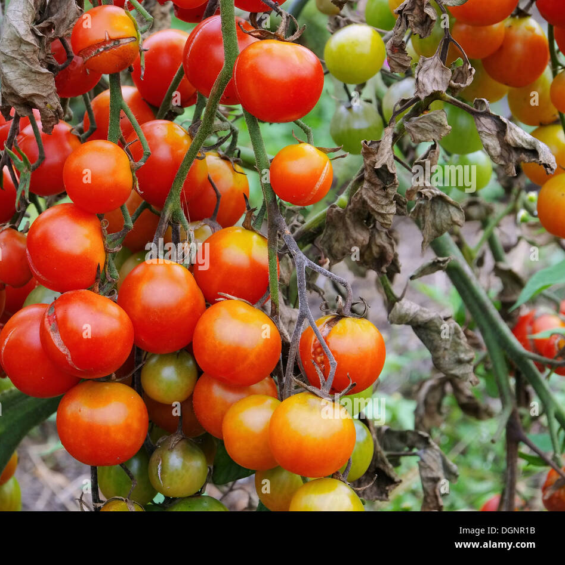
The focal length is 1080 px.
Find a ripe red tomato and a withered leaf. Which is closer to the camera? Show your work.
Ripe red tomato: pixel (161, 305), depth ≈ 41.9 cm
Withered leaf: pixel (438, 339), depth ≈ 52.6 cm
Compare the depths: 41.9 < 52.6
Closer: ripe red tomato
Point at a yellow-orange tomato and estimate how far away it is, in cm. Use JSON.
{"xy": [311, 435], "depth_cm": 39.1}
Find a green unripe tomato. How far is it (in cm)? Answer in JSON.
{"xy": [360, 453], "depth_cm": 49.0}
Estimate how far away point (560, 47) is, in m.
0.522
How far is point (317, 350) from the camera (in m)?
0.417
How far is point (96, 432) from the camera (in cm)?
42.1
